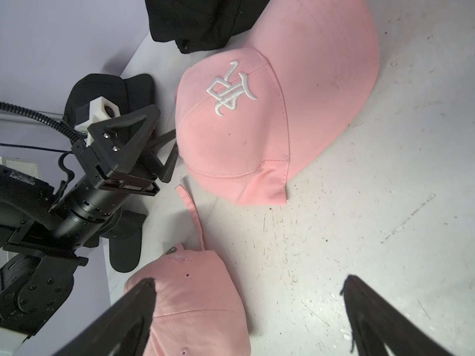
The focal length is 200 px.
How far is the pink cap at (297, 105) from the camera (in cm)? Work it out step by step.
Real size ≈ 12.1 cm
Edge pixels: (229, 51), (336, 137)
Apparent size = sqrt((336 - 229)^2 + (137 - 51)^2) = 137 px
Distance = focal length * real size / apparent size = 200 * 12.1 / 137 = 17.7 cm
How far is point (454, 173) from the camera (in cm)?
15.0
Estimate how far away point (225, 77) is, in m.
0.172
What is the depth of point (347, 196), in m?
0.195
